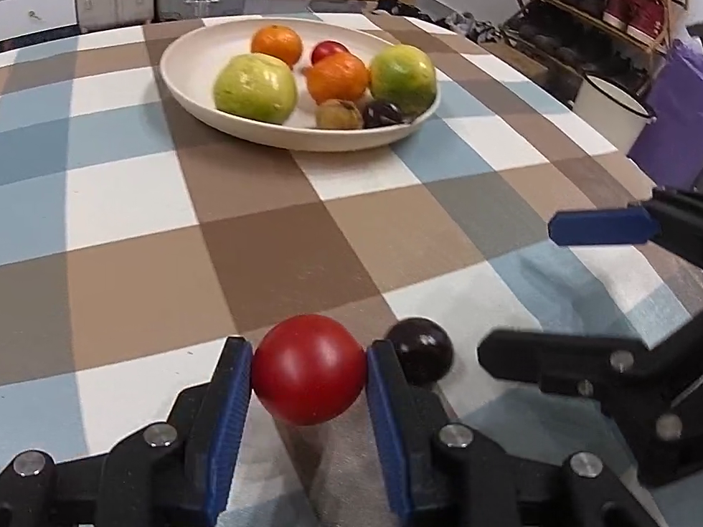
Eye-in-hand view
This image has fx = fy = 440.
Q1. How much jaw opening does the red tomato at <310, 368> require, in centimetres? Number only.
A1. 3.0

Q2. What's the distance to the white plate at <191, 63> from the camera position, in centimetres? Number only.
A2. 30.6

